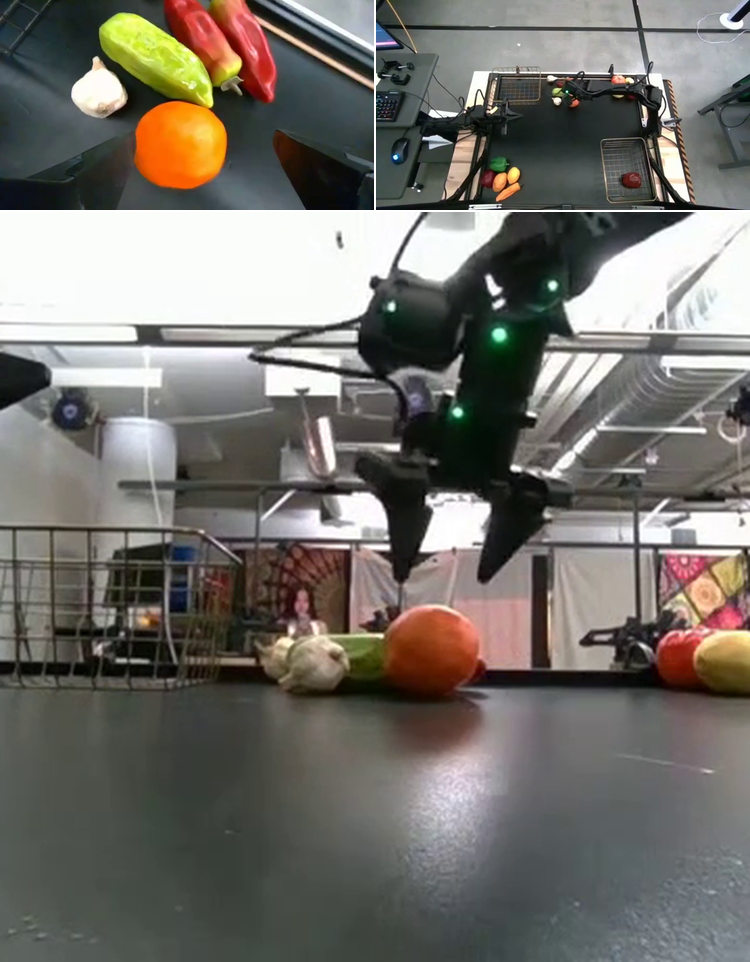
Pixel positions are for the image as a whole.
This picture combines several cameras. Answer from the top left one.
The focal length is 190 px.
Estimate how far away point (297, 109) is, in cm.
21.4
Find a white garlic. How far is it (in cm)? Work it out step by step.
Pixel: (100, 92)
Edges: (79, 109), (115, 75)
Span in the image = √((115 - 79)² + (109 - 75)²) = 50 px
Physical span ≈ 4.5 cm
Depth = focal length · physical span / span in the image = 190 · 4.5 / 50 = 17.1 cm
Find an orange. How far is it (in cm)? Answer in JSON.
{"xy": [182, 144], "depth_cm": 13.1}
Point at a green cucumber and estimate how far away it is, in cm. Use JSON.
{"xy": [155, 58], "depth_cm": 16.3}
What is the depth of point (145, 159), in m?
0.138
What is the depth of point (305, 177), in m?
0.082
